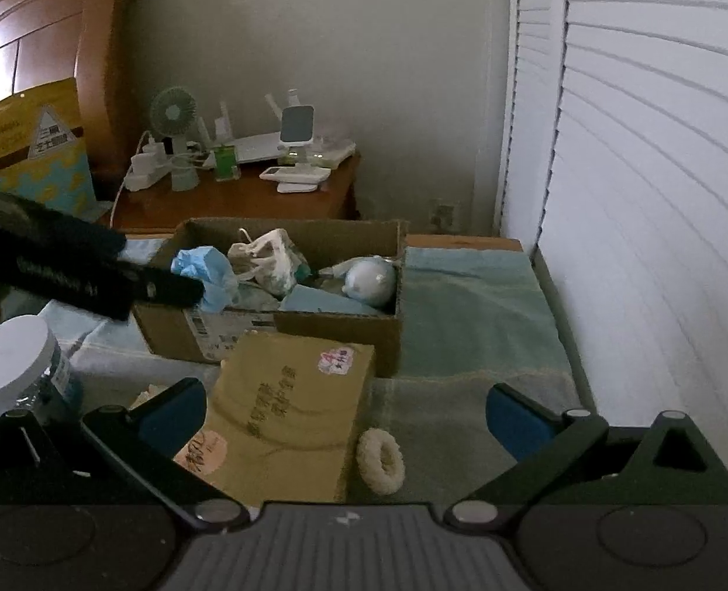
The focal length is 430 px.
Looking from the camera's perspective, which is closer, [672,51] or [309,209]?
[672,51]

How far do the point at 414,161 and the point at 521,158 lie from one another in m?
0.30

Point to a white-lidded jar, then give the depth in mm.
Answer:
(21,366), 254 mm

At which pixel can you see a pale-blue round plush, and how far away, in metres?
[372,281], 0.363 metres

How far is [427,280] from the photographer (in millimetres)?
436

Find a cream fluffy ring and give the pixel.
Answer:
[380,462]

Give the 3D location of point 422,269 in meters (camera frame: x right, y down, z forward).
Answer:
(0.061, -0.027, 0.450)

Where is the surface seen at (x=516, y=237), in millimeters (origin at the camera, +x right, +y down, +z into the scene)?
(294, -112, 802)

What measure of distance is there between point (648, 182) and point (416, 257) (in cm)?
26.6

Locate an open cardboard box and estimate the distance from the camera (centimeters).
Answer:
(340,331), 30.4 centimeters

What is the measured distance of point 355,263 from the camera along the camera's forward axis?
0.38 m

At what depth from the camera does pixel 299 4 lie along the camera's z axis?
78.8 cm

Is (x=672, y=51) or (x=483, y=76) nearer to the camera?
(x=672, y=51)

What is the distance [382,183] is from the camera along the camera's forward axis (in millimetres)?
1023

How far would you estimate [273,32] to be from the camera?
82.9cm

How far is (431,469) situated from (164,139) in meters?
0.89

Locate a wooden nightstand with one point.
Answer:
(246,199)

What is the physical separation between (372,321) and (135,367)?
221 millimetres

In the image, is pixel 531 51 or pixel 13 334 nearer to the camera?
pixel 13 334

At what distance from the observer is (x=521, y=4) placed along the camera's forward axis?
2.127 feet

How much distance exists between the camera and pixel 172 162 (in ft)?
2.60

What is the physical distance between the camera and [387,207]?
3.471 ft
